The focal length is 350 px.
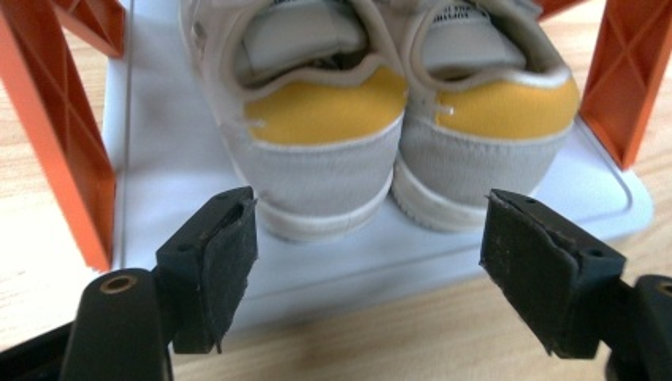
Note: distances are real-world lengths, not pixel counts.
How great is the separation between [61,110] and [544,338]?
0.145 metres

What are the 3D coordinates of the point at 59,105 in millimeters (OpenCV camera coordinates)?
(-84, -26, 104)

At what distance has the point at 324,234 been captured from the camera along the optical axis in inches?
5.04

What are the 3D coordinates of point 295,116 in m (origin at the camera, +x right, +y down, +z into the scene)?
(-0.011, -0.019, 0.090)

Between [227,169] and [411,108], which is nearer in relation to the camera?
[411,108]

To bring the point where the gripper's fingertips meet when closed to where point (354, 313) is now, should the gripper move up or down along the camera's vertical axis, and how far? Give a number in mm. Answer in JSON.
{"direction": "down", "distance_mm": 40}

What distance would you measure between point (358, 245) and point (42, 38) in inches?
4.81

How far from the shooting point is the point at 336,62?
0.395 feet

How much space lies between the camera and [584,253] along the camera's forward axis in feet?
0.219

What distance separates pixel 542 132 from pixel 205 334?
0.103m

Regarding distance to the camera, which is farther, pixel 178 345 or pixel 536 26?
pixel 536 26

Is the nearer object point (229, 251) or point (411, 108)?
point (229, 251)

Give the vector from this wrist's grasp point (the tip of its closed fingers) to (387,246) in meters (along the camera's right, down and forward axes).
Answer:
(0.011, 0.015, 0.025)

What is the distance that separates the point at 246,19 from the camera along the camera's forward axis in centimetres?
10.8

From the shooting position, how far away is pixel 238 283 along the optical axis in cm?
8.3

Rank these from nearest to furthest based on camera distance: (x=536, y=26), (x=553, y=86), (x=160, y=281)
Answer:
(x=160, y=281)
(x=553, y=86)
(x=536, y=26)

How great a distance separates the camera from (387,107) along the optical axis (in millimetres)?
97

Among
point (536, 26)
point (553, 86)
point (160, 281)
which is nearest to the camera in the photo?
point (160, 281)

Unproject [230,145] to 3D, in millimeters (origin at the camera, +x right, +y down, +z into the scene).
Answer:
(-34, -15, 111)

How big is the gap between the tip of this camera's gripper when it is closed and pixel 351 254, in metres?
0.029

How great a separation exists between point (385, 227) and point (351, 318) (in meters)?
0.038

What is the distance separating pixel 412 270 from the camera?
0.135m

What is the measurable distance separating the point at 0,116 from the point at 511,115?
0.212m

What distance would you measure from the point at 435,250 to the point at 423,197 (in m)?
0.026

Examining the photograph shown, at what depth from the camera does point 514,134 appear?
99 millimetres

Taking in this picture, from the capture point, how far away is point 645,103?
0.156 m

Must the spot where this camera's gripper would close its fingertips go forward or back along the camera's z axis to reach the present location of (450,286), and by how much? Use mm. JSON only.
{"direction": "forward", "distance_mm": 30}
